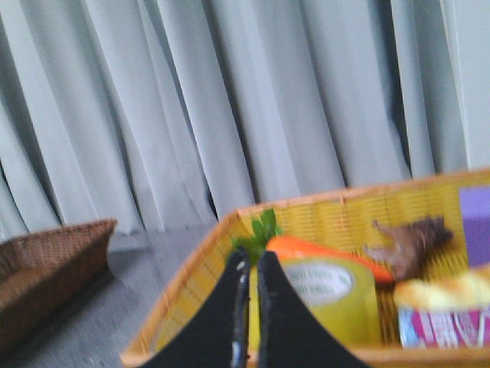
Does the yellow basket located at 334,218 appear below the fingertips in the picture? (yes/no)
no

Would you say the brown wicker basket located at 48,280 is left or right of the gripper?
left

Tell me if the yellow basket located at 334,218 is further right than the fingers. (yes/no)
yes

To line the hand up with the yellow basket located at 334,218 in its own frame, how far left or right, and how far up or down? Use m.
right: 0.112 m, down: 0.144 m

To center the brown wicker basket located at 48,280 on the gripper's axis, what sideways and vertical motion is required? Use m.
left: 0.242 m, down: 0.213 m

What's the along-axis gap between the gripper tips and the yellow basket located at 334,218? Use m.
0.320 m

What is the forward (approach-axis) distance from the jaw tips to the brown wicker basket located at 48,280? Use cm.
29.6 cm

